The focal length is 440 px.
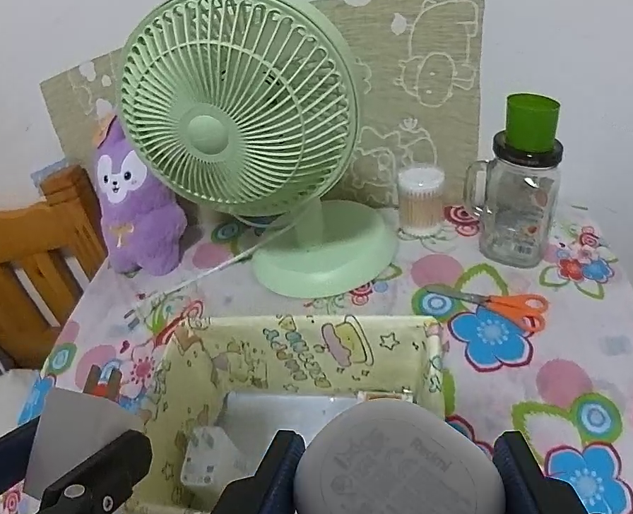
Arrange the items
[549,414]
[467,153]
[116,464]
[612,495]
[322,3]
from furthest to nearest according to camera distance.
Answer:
[467,153] > [322,3] > [549,414] > [612,495] > [116,464]

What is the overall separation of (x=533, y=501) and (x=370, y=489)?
3.7 cm

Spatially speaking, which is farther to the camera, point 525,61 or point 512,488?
point 525,61

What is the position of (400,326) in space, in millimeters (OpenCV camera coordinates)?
(57, 47, 290)

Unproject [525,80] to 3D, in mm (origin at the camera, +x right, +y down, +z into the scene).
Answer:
(240, -227, 459)

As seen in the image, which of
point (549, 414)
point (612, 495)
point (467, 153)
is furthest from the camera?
point (467, 153)

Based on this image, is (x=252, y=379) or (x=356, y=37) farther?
(x=356, y=37)

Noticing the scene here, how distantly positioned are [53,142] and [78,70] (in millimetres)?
130

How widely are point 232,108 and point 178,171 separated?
0.088 metres

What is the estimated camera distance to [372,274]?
1.547ft

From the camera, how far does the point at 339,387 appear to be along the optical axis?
33.4 centimetres

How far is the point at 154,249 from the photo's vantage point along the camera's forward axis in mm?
540

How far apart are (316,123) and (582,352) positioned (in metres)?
0.309

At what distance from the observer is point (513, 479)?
0.267ft

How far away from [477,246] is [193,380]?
0.351m

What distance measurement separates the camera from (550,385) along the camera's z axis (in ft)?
1.063

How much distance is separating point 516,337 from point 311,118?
269 mm

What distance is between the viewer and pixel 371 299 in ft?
1.475

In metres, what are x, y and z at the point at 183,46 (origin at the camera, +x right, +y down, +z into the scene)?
(-0.101, -0.153, 0.279)

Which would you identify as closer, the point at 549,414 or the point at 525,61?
the point at 549,414

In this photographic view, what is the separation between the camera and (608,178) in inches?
20.06

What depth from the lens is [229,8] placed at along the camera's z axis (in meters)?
0.268

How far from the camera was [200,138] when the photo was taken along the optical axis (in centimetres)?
32.3
